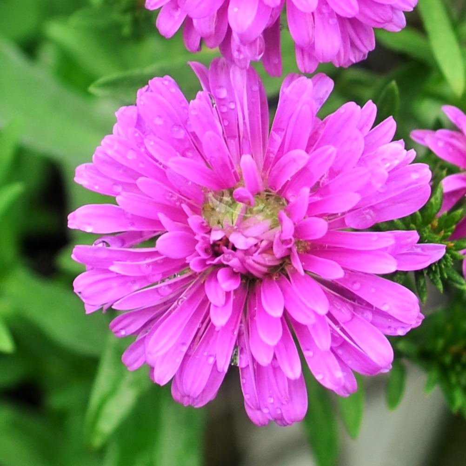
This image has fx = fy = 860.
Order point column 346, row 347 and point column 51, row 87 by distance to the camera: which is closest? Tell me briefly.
That would be point column 346, row 347.
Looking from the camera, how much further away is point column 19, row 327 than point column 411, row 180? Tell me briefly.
Point column 19, row 327 is farther by 5.6 cm.
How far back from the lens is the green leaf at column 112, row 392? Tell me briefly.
The depth is 10.3 cm.
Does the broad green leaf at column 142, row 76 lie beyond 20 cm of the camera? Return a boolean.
false
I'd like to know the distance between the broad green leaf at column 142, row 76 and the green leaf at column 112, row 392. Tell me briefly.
That's roughly 3.8 cm.
